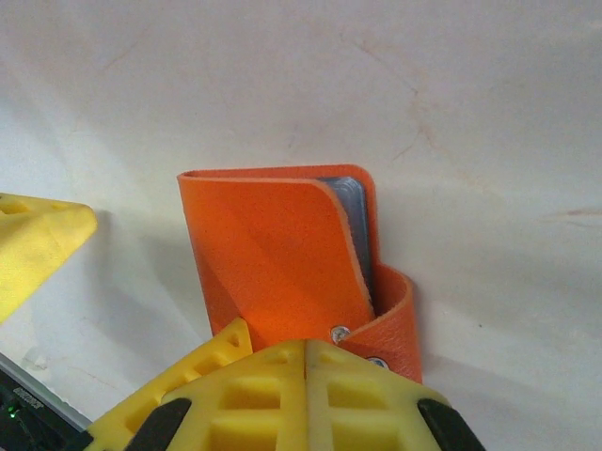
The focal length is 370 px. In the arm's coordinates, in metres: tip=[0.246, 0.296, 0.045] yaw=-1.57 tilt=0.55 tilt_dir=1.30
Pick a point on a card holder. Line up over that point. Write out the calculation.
Card holder: pixel (277, 258)
Going straight down, the gripper lands at: (339, 319)
Gap right in the picture ≈ -0.021 m
Gap up in the picture ≈ 0.015 m
Picture right, in the arm's axes = (cos(yaw), sin(yaw)) = (cos(-1.57), sin(-1.57)) = (0.001, -1.000)
Picture up, in the arm's axes = (-sin(yaw), cos(yaw)) = (1.000, 0.001)
Move = gap right · picture right + gap up · picture up = -0.021 · (0.001, -1.000) + 0.015 · (1.000, 0.001) = (0.015, 0.021) m
Target = tip + move = (0.246, 0.296) + (0.015, 0.021) = (0.261, 0.317) m
Length of the move = √(0.015² + 0.021²) = 0.026 m
Lined up before the move (within 0.02 m)? 0.026 ≥ 0.02, so no
